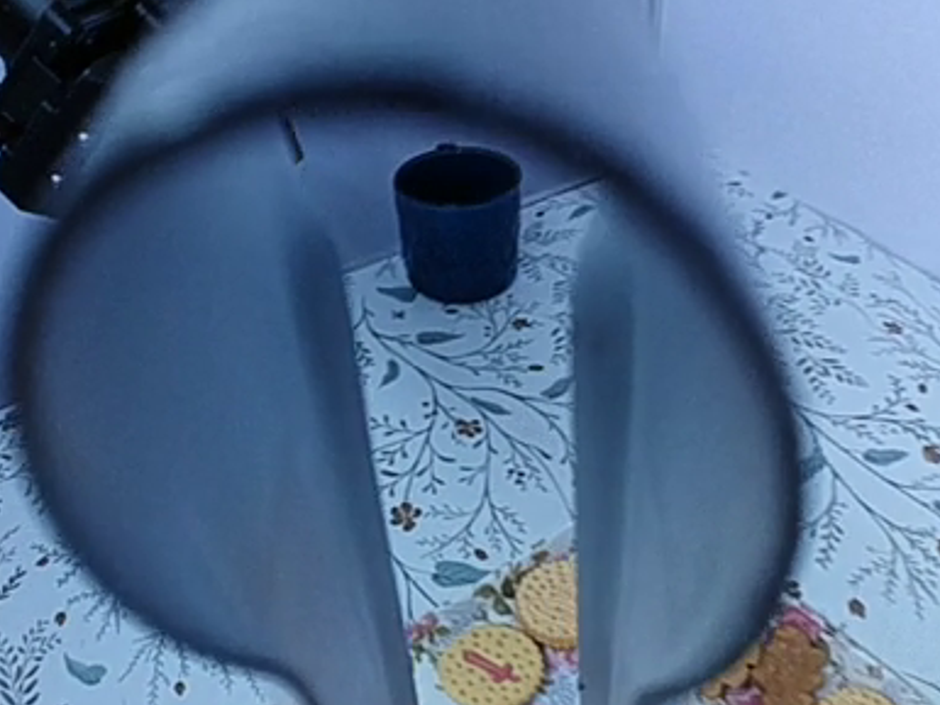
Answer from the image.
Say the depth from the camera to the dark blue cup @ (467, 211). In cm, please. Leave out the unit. 54.6
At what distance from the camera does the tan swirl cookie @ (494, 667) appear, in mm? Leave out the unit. 357
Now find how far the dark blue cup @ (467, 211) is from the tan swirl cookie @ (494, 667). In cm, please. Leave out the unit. 29.6
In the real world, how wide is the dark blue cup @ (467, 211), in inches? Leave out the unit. 3.2
